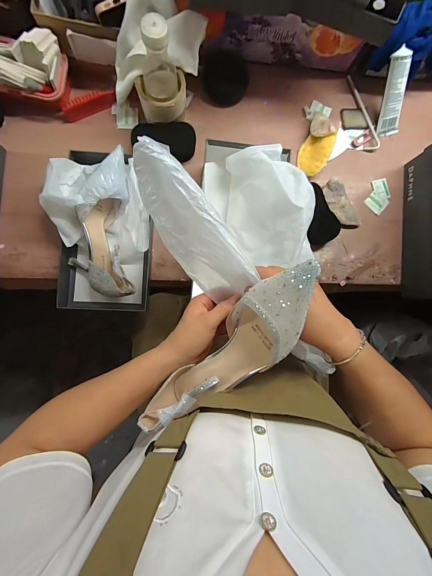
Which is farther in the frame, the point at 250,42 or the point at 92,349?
the point at 92,349

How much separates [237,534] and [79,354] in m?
1.10

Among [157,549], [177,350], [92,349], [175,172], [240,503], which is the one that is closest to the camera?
[157,549]

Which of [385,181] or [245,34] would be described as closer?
[245,34]

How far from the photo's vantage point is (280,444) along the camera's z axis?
25.7 cm

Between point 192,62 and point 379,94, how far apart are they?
400 millimetres

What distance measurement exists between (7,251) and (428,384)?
41.99 inches

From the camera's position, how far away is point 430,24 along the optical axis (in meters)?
0.48

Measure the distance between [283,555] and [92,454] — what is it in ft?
1.28

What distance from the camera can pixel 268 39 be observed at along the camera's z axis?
1.702 ft

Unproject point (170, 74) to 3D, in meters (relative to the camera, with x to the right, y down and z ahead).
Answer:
(-0.077, -0.367, 0.463)

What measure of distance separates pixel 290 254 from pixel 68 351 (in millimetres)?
1102

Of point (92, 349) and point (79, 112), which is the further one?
point (92, 349)

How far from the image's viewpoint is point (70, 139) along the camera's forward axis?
0.64 m

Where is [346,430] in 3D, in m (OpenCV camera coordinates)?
(0.131, 0.144, 0.272)

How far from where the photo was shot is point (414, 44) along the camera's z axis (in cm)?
49.3

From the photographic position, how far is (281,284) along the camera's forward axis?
0.885ft

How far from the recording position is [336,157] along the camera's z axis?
0.58 m

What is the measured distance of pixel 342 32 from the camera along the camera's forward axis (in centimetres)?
49.9

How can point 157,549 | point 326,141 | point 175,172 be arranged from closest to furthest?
point 157,549
point 175,172
point 326,141

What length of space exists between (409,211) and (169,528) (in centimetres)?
66.6

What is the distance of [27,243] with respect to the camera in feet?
1.83

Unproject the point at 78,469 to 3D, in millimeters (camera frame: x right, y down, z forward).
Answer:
(-142, 187, 278)
